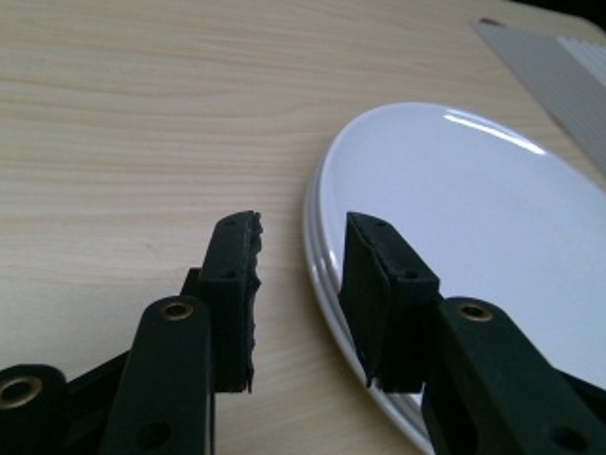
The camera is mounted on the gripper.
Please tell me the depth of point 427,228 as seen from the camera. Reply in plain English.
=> From the viewpoint of this photo, point 427,228 is 22.6cm away.
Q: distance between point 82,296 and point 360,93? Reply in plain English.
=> A string stretched from point 82,296 to point 360,93 would measure 22.2cm.
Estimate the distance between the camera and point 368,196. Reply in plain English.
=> The camera depth at point 368,196 is 21.5cm.
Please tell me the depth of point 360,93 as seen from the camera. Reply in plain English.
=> Point 360,93 lies at roughly 28.9cm from the camera.
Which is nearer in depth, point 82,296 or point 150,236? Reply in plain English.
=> Between point 82,296 and point 150,236, the one closer to the camera is point 82,296.
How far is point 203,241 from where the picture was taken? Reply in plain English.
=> The camera is separated from point 203,241 by 17.6cm.
